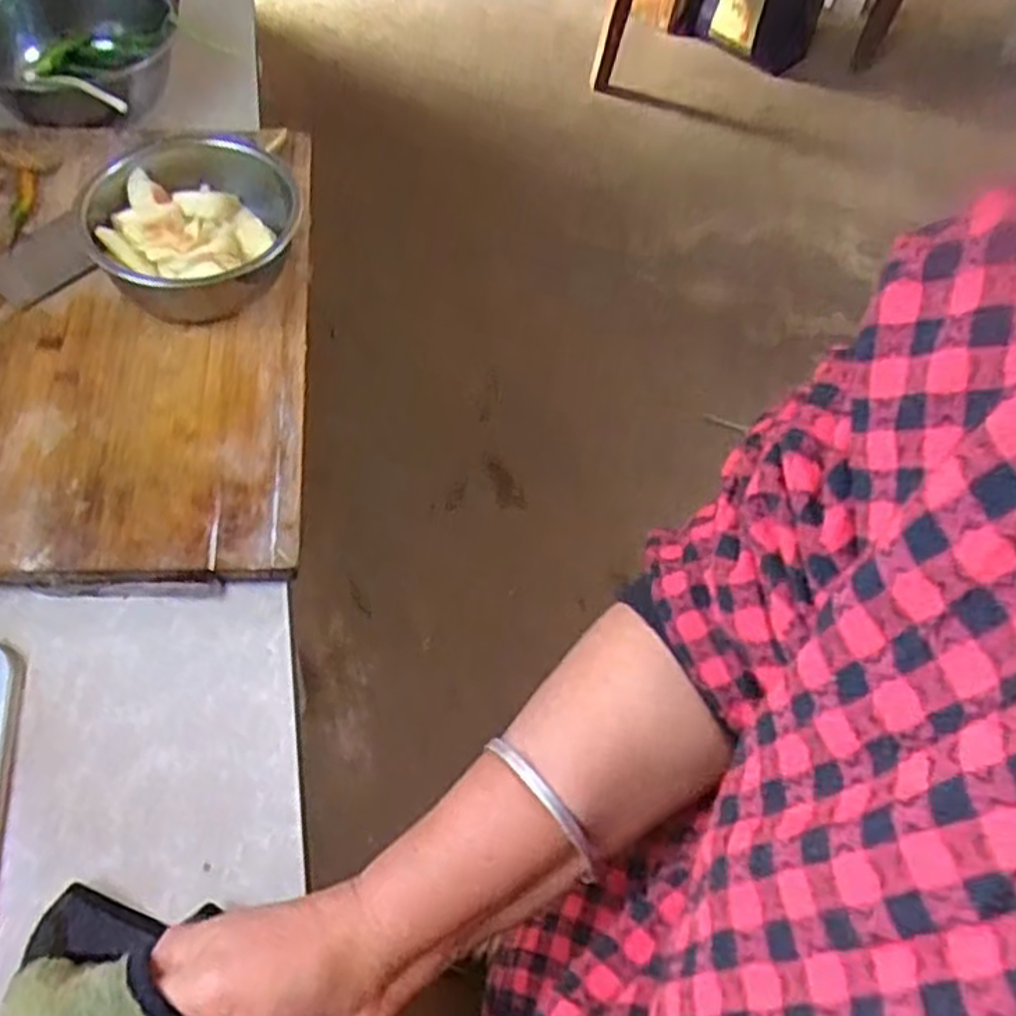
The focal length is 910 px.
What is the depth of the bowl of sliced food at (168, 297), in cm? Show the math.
Edges: (80, 211), (302, 211)
True size ≈ 17.5 cm
Apparent size = 302 - 80 = 222 px
Depth = focal length · true size / apparent size = 910 · 17.5 / 222 = 71.7 cm
